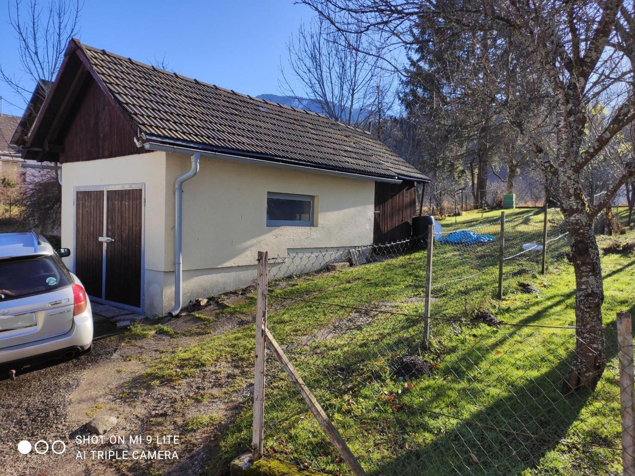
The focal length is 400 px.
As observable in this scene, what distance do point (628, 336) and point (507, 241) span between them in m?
10.9

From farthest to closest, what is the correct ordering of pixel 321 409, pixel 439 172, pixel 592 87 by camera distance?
1. pixel 439 172
2. pixel 592 87
3. pixel 321 409

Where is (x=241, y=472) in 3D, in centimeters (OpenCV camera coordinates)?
(-54, 168, 287)

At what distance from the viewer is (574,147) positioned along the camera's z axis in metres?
3.69

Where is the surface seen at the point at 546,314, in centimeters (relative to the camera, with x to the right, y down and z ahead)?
(330, 110, 580)

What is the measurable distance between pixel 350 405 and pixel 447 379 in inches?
41.6

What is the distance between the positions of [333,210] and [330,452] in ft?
25.7

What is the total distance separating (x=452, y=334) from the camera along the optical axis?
5043 mm

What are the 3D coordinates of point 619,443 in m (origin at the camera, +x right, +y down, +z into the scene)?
(2.41, 1.65, 3.20)

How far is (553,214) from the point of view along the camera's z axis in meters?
17.3

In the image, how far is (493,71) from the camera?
500cm

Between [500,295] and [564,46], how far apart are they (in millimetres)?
3825

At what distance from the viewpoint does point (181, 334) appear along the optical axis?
6459 mm

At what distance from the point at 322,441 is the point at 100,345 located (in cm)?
432

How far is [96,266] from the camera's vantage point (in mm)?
8801

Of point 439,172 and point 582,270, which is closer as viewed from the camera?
point 582,270

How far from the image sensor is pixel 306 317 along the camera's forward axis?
20.8ft

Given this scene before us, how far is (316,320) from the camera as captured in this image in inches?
244

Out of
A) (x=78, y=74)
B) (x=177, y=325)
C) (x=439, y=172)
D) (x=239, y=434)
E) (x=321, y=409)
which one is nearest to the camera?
(x=321, y=409)

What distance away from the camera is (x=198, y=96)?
380 inches

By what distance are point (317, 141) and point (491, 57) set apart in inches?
247

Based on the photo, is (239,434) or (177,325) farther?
(177,325)
